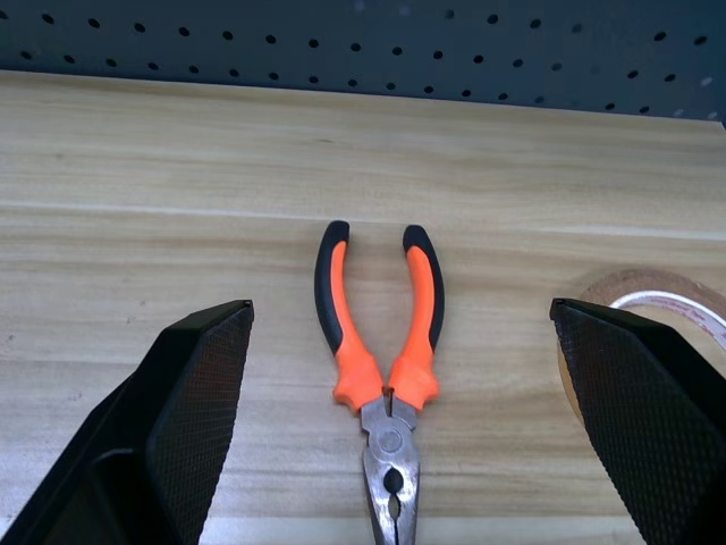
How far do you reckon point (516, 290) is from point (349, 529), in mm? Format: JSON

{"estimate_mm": 137}

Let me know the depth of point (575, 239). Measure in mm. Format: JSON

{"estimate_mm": 249}

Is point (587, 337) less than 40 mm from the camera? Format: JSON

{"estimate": false}

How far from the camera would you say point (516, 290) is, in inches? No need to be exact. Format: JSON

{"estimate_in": 9}

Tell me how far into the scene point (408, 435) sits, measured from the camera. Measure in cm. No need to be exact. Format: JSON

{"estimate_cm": 17}

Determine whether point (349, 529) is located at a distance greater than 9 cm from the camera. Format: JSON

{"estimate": true}

